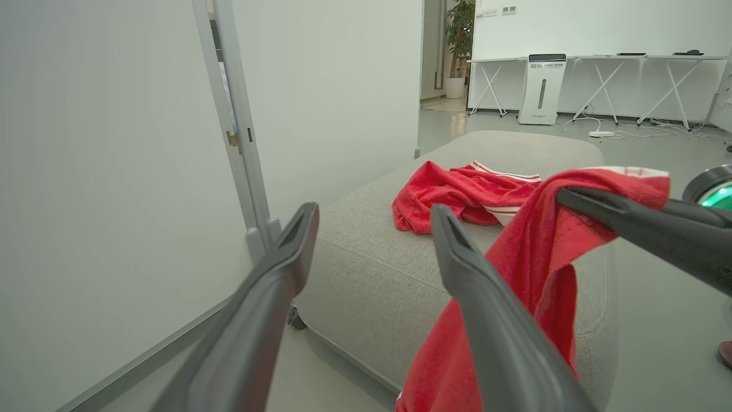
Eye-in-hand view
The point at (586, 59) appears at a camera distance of 102.1 inches.
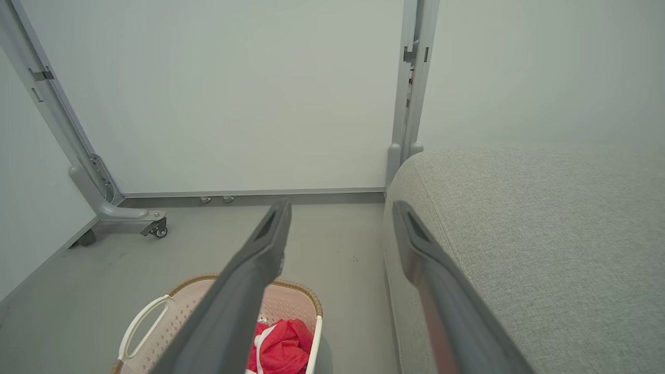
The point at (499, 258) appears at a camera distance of 10.3 inches.
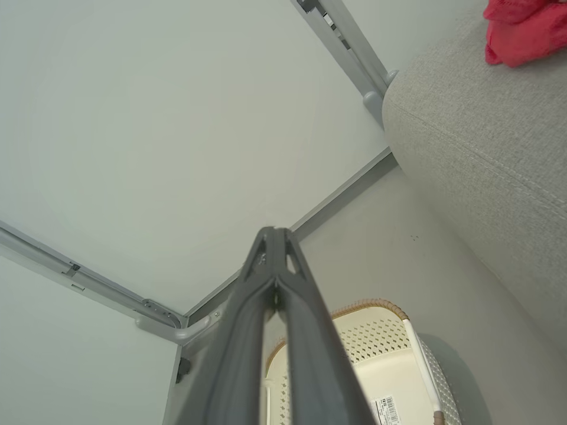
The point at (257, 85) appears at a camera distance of 26.5 inches.
